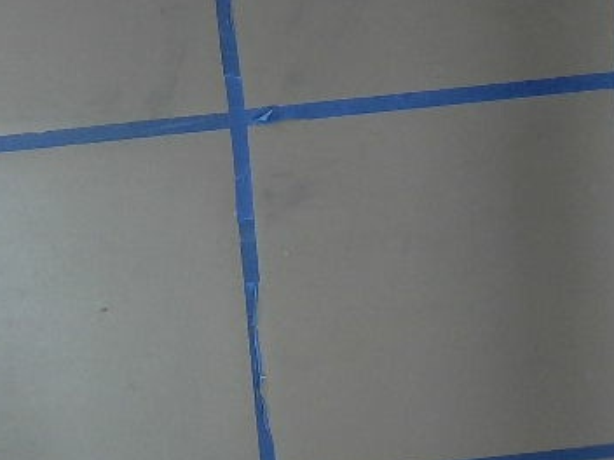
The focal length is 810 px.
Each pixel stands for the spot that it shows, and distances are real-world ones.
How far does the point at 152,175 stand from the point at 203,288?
7.7cm

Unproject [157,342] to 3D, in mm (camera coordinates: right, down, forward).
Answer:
(-93, 70, 502)

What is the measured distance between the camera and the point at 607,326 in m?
0.533

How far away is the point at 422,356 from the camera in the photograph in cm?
52.3

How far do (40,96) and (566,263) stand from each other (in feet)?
1.104

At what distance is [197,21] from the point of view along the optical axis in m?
0.467

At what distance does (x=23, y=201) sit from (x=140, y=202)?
0.070m

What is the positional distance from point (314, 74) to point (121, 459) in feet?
0.889

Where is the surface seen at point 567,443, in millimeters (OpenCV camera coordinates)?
(167, 138, 546)

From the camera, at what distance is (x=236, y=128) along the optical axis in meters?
0.481

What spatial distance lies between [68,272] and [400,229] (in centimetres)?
20.5

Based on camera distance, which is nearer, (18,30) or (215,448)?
(18,30)

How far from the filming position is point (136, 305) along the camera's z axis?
495 mm

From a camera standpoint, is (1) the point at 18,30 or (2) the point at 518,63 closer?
(1) the point at 18,30

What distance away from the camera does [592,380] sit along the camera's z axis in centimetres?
53.9

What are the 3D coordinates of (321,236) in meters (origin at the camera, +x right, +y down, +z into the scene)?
(0.009, 0.004, 0.500)

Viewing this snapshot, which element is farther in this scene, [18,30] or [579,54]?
[579,54]

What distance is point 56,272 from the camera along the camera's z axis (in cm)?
48.6

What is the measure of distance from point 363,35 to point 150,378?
0.812 feet

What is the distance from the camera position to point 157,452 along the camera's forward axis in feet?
1.692

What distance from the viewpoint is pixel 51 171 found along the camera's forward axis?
0.473 metres
